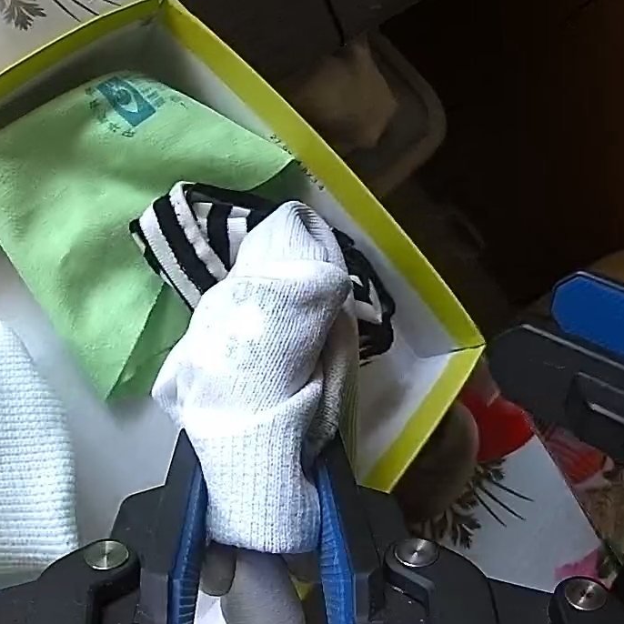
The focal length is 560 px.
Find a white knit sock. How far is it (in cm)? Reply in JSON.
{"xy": [256, 377], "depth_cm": 10.2}
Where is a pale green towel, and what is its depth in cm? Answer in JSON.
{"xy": [59, 185], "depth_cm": 14.6}
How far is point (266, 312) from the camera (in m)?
0.104
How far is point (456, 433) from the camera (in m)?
0.195
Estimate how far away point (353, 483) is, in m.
0.098
